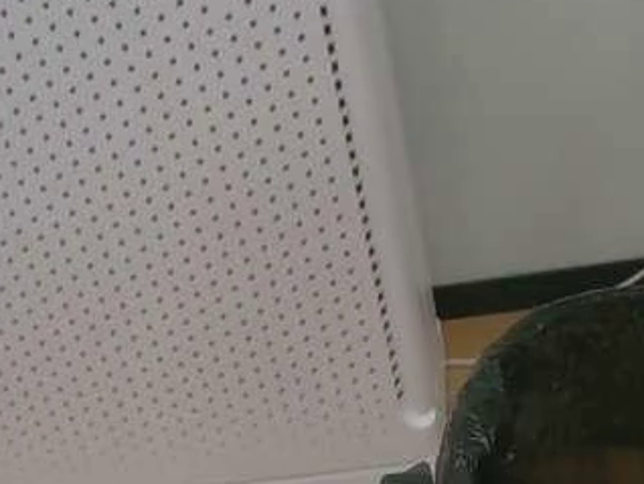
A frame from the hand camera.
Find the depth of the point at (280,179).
659 millimeters, roughly.
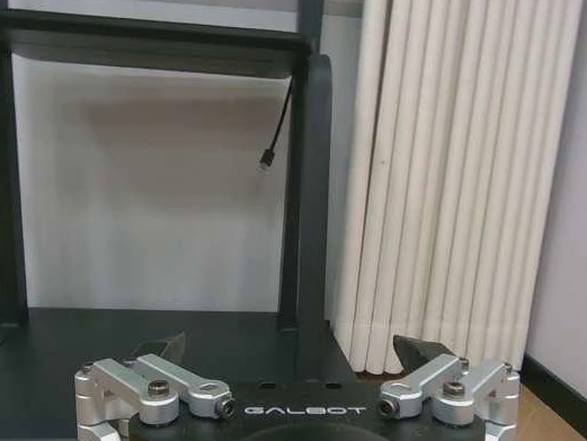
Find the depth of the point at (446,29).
764 millimeters, roughly.
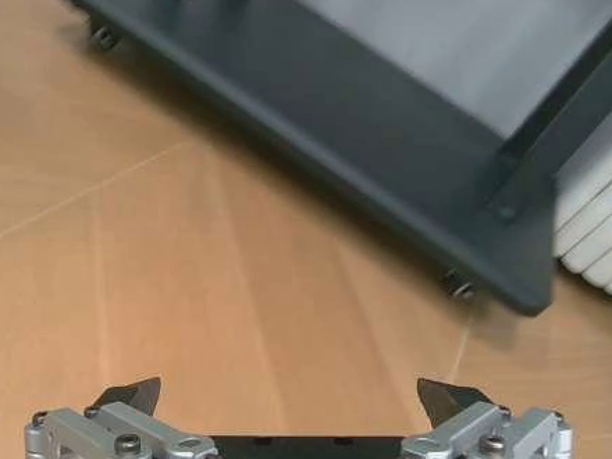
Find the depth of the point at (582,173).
823 millimeters, roughly.
